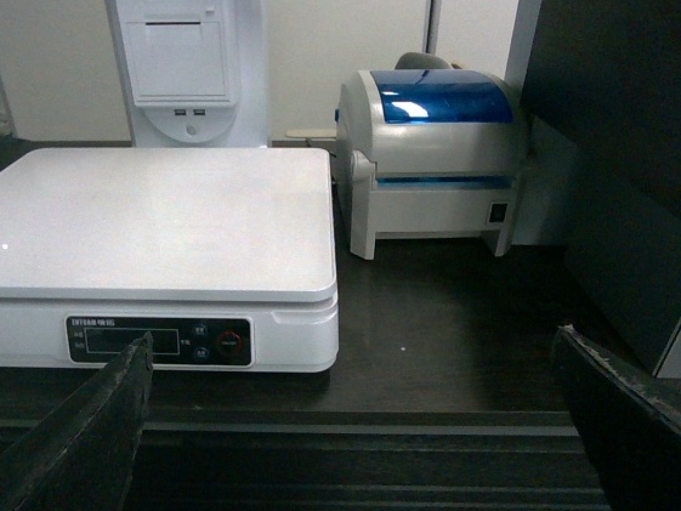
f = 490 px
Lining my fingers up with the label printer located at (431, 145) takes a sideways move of 11.0 cm to the right.
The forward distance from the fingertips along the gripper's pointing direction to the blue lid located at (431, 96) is 41.7 cm.
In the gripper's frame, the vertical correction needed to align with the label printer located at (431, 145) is 8.4 cm down.
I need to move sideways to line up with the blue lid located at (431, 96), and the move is 11.4 cm to the right.
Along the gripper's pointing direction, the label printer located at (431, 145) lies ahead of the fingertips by 37.7 cm.
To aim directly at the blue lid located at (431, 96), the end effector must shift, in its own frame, down.
